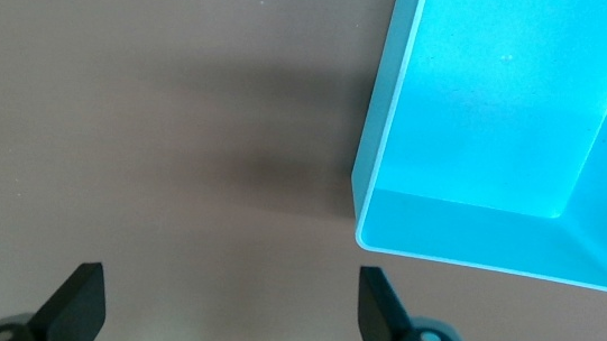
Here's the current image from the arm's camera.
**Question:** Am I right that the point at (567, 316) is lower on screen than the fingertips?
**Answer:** Yes.

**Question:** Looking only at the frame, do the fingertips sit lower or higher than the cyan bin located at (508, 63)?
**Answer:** The fingertips are lower in the frame.

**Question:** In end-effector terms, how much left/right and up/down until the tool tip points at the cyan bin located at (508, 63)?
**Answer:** Approximately 0.239 m to the right and 0.084 m up.

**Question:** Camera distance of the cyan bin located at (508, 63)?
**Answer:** Around 0.397 m.

